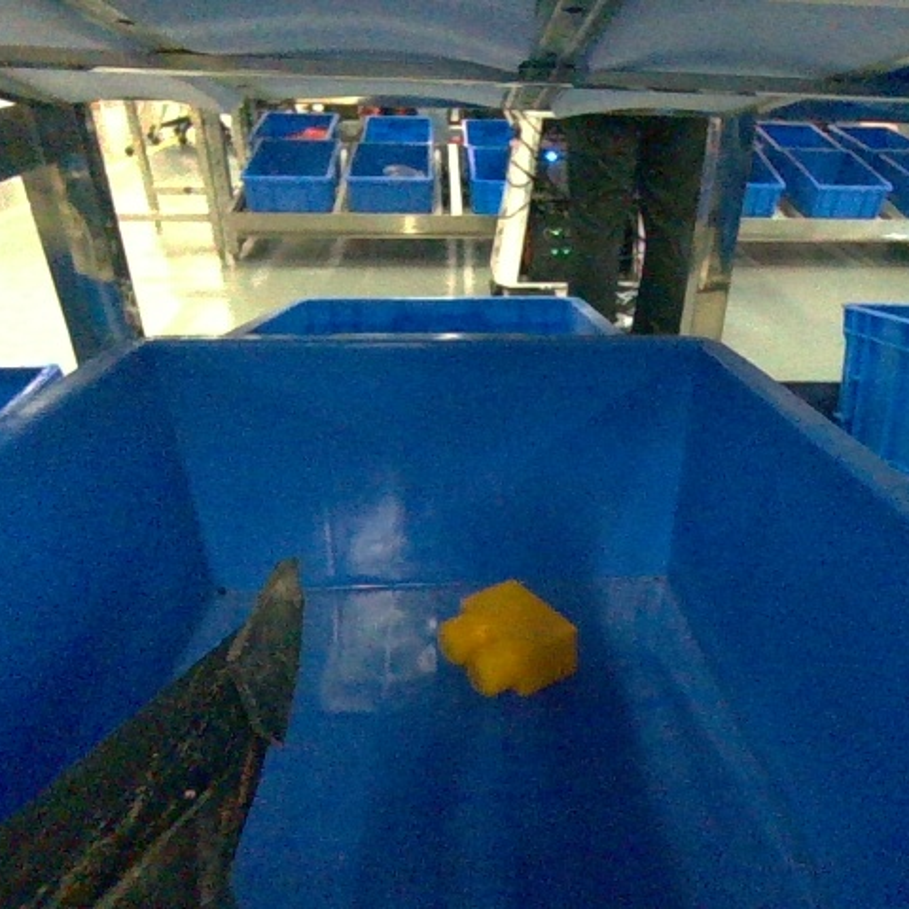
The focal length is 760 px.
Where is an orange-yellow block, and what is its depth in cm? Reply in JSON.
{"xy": [512, 642], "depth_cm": 41.5}
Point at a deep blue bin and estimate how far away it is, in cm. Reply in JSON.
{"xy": [739, 748], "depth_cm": 38.1}
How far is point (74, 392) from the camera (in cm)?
35.9
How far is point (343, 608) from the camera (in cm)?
48.8
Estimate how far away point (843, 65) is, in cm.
47.7
